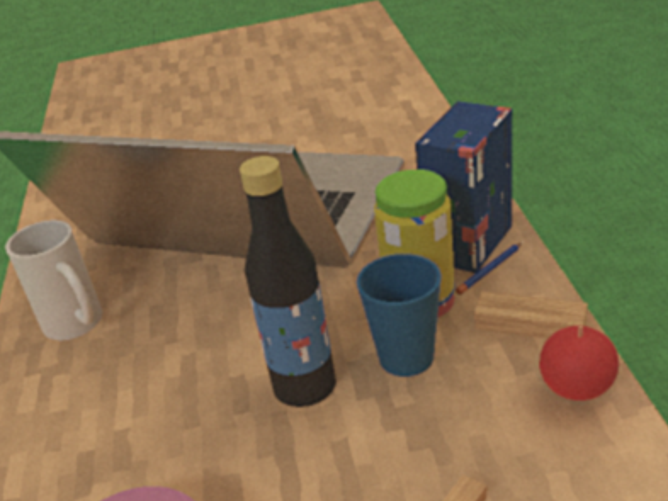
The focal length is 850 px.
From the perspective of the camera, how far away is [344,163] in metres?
1.088

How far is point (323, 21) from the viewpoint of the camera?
1.557 m

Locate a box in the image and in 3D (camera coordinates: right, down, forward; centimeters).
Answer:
(473,177), at (13.3, -7.0, 81.8)

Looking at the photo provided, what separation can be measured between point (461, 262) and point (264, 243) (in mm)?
286

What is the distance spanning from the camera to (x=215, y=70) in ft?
4.710

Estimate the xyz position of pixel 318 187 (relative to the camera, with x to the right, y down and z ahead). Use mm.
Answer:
(-19, -77, 1048)

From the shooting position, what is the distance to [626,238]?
2.159 metres

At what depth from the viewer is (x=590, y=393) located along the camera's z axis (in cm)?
69.2

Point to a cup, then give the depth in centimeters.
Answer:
[401,321], 72.2 centimeters

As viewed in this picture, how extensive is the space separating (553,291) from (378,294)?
0.622 feet

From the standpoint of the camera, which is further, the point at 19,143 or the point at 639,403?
the point at 19,143

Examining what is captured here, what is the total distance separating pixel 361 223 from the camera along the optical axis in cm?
96.9

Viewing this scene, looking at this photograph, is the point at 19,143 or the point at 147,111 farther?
the point at 147,111

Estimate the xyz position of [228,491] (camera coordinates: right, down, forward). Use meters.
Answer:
(-0.087, 0.199, 0.686)

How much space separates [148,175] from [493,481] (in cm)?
44.2

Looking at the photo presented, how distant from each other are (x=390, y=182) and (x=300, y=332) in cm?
17.3

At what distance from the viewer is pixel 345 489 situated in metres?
0.672

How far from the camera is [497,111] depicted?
86.3 centimetres

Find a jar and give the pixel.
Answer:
(417, 223)
